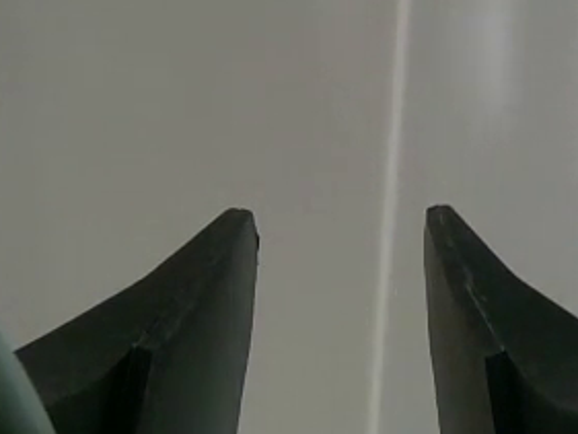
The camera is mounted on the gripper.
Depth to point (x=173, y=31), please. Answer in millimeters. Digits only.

559

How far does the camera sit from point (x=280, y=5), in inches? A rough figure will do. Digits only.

22

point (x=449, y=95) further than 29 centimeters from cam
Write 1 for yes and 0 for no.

1

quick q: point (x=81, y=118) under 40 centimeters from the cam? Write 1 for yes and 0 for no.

0

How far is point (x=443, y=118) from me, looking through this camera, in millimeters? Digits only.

594

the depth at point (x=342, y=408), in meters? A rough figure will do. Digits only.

0.67

